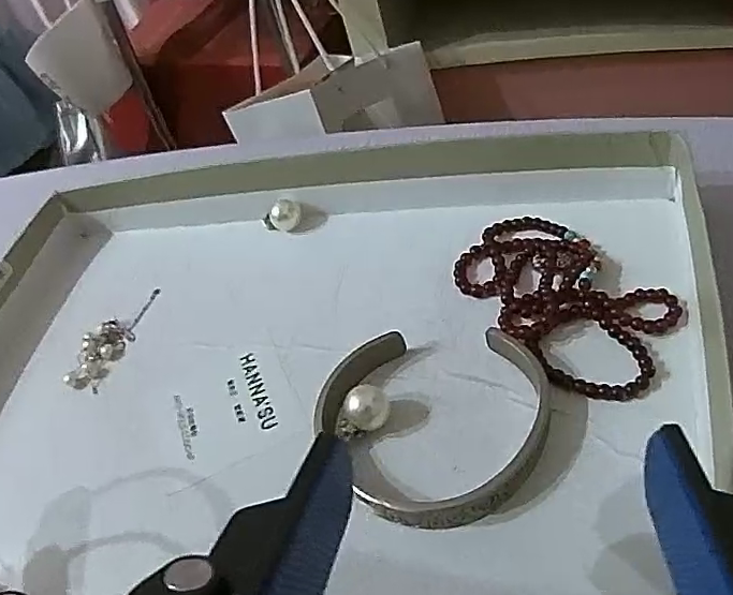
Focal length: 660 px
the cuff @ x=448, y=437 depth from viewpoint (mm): 185
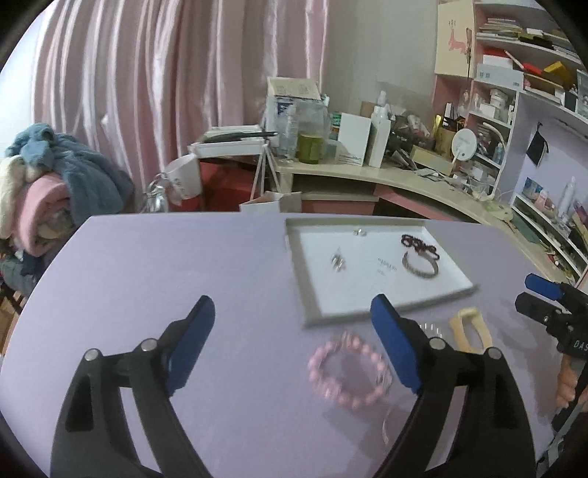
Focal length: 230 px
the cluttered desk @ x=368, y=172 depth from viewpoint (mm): 763
